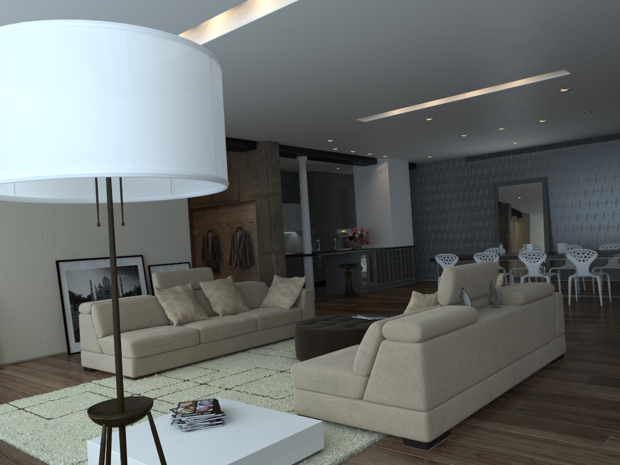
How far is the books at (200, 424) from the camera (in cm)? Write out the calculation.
Edges: (181, 428), (223, 420)
Real size ≈ 24.6 cm
Size in pixels = √((223 - 181)² + (428 - 420)²) = 43 px
Focal length ≈ 540 px
Depth = focal length · real size / size in pixels = 540 · 24.6 / 43 = 308.9 cm
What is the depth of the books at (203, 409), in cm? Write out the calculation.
Edges: (176, 417), (223, 413)
Real size ≈ 27.3 cm
Size in pixels = √((223 - 176)² + (417 - 413)²) = 47 px
Depth = focal length · real size / size in pixels = 540 · 27.3 / 47 = 313.7 cm
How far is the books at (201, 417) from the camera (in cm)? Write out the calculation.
Edges: (171, 416), (225, 416)
Real size ≈ 31.4 cm
Size in pixels = 225 - 171 = 54 px
Depth = focal length · real size / size in pixels = 540 · 31.4 / 54 = 314.0 cm
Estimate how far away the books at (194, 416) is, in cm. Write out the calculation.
Edges: (172, 417), (224, 413)
Real size ≈ 30.0 cm
Size in pixels = √((224 - 172)² + (417 - 413)²) = 52 px
Depth = focal length · real size / size in pixels = 540 · 30.0 / 52 = 311.5 cm
